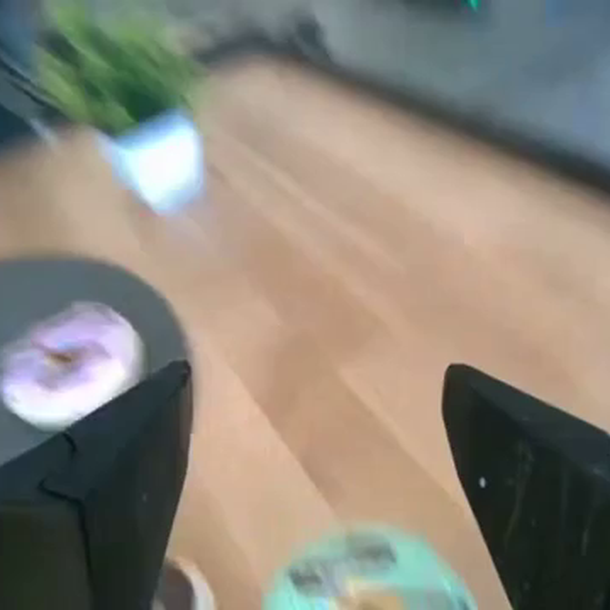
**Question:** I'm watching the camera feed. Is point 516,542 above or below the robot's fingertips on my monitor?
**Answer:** Point 516,542 appears below the robot's fingertips in the shot.

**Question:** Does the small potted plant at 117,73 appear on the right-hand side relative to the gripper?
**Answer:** no

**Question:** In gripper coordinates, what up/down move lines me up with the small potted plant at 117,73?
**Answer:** Shift 2.9 inches up.

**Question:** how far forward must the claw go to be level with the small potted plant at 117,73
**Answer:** 13.4 inches in the pointing direction.

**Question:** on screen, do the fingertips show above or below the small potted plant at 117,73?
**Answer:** The fingertips appear below the small potted plant at 117,73 in the image.

